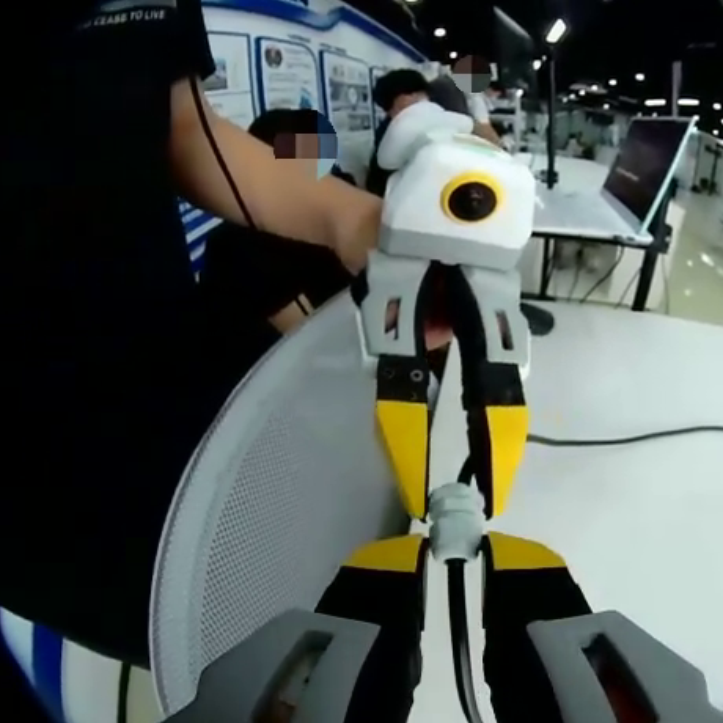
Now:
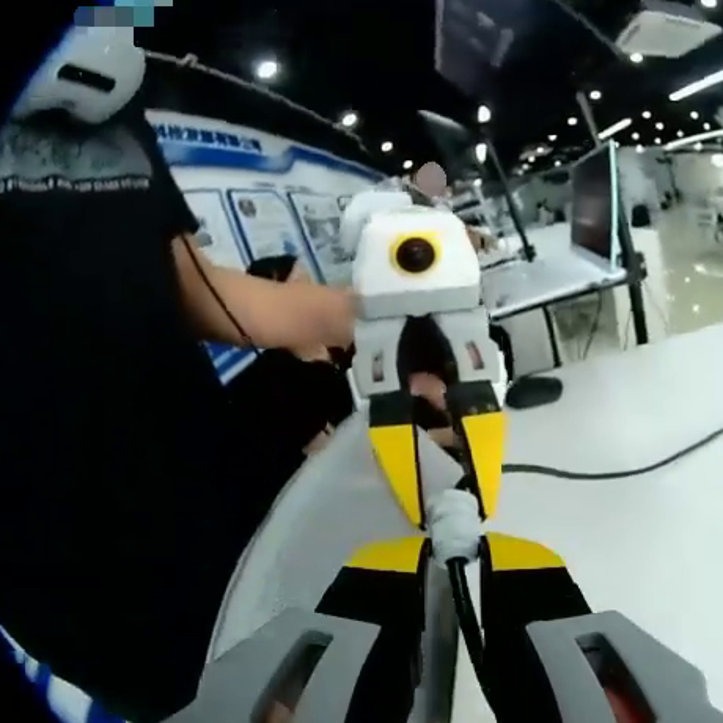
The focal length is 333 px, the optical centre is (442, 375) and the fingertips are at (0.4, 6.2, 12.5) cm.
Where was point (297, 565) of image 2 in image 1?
[258, 457]
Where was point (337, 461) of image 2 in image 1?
[312, 345]
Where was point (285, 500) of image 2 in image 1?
[251, 384]
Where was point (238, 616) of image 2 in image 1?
[190, 517]
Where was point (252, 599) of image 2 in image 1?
[206, 494]
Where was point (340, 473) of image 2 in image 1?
[313, 360]
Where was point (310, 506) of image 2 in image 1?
[277, 393]
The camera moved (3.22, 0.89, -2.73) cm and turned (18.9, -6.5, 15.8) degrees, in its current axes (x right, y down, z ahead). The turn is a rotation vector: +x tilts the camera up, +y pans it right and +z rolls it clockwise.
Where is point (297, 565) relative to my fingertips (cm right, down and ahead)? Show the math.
Same point in image 1: (258, 457)
Lens distortion: too large to triangulate
Estimated depth ~ 22.3 cm
Right of the camera ~ -11.9 cm
Down from the camera ~ 15.6 cm
Offset = (right, down, depth) - fingertips = (-11.9, 15.6, 22.3) - (0.4, 6.2, 12.5) = (-12.3, 9.4, 9.8) cm
Is that point where the fingertips would close? no
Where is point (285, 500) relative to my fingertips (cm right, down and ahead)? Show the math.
Same point in image 1: (251, 384)
Lens distortion: too large to triangulate
Estimated depth ~ 25.3 cm
Right of the camera ~ -13.8 cm
Down from the camera ~ 11.0 cm
Offset = (right, down, depth) - fingertips = (-13.8, 11.0, 25.3) - (0.4, 6.2, 12.5) = (-14.2, 4.8, 12.8) cm
Is that point where the fingertips would close? no
